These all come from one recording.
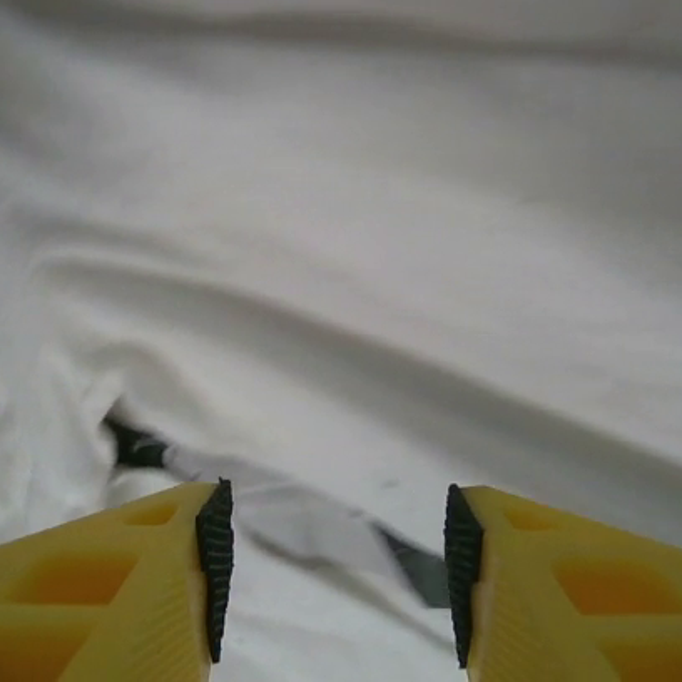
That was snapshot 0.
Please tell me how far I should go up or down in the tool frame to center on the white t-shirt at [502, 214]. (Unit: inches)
Up: 0.8 inches
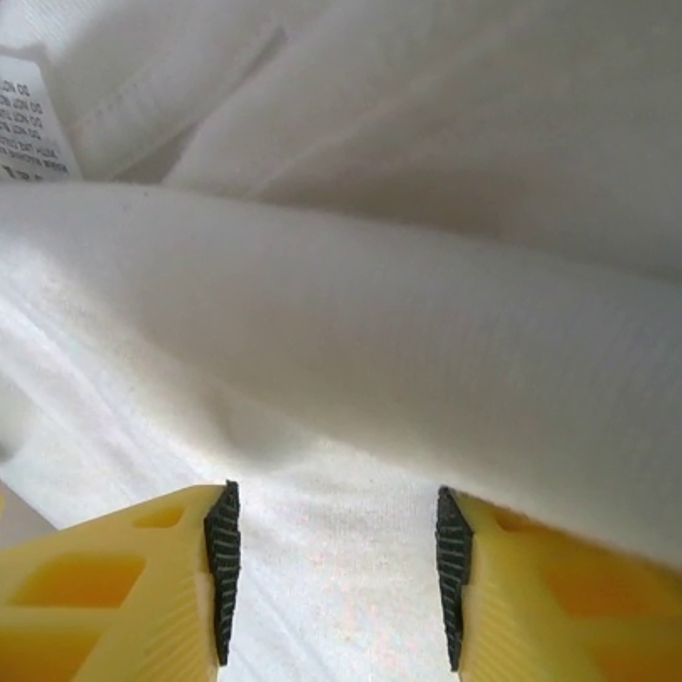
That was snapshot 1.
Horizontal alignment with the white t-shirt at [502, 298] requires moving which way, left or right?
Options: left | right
right
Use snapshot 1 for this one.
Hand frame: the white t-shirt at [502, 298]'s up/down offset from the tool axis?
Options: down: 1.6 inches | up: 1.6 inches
up: 1.6 inches
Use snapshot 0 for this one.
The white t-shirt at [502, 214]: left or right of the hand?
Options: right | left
right
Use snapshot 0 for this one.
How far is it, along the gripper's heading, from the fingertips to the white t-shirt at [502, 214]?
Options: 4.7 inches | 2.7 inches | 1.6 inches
2.7 inches
